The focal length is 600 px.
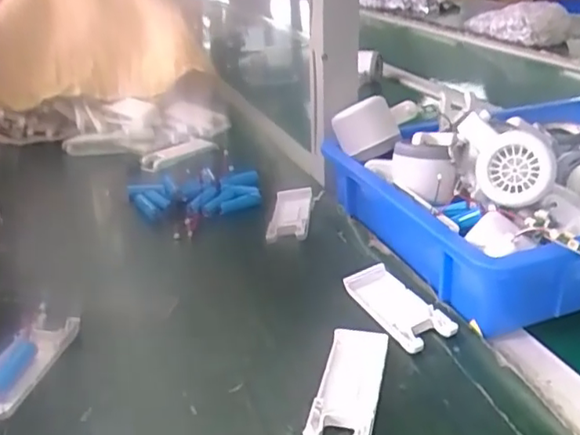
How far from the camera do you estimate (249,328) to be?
18.15 inches

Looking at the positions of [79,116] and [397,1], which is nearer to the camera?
[79,116]

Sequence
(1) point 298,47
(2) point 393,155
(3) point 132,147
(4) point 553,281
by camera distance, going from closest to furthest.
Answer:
(4) point 553,281
(2) point 393,155
(3) point 132,147
(1) point 298,47

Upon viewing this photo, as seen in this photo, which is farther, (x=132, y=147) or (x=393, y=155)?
(x=132, y=147)

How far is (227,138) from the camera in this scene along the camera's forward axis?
0.837 metres

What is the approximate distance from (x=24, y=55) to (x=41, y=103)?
0.222 m

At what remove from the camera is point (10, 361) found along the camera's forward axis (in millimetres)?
434

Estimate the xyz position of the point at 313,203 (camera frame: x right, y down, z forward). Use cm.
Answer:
(2.6, -1.5, 66.5)

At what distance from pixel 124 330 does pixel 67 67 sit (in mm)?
619

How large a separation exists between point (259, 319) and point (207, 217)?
0.195 metres

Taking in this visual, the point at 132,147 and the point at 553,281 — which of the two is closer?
the point at 553,281

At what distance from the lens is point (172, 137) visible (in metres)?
0.837

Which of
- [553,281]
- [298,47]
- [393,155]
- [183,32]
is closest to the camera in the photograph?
[553,281]

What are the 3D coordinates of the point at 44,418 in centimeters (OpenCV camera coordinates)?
(-16.1, 13.1, 39.5)

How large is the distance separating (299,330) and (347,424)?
0.299 ft

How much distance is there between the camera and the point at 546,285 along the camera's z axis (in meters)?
0.429

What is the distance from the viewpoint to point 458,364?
0.420m

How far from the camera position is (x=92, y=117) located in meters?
0.876

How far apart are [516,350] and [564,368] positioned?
0.033 meters

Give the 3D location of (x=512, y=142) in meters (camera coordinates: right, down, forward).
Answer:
(0.170, -0.057, 0.461)

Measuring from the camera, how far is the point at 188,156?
30.86 inches

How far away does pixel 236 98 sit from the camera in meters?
1.005

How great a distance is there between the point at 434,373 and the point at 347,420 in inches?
3.08
